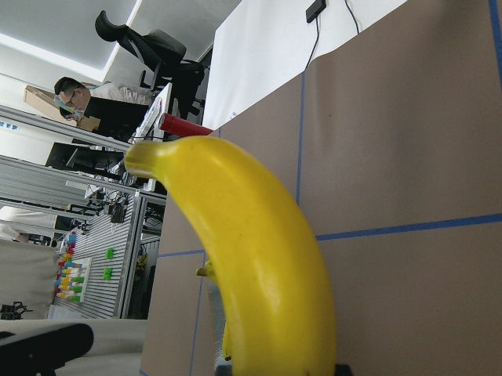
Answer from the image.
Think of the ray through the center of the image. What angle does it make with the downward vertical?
Approximately 60°
